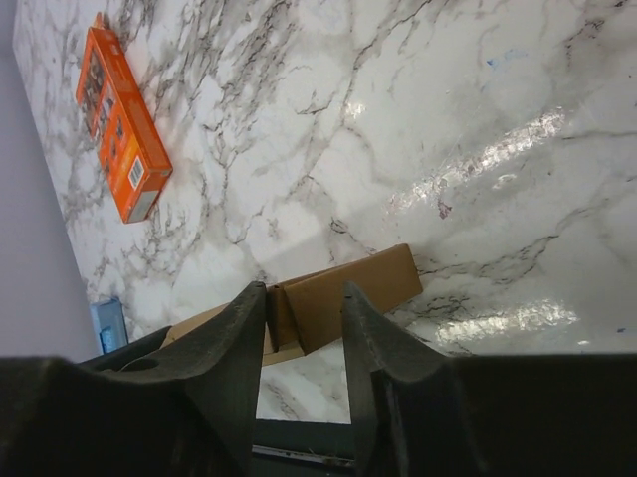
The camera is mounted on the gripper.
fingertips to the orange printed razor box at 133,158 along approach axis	21 centimeters
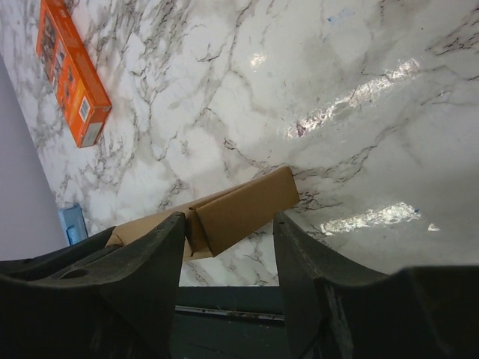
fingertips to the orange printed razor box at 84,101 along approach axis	23 centimeters
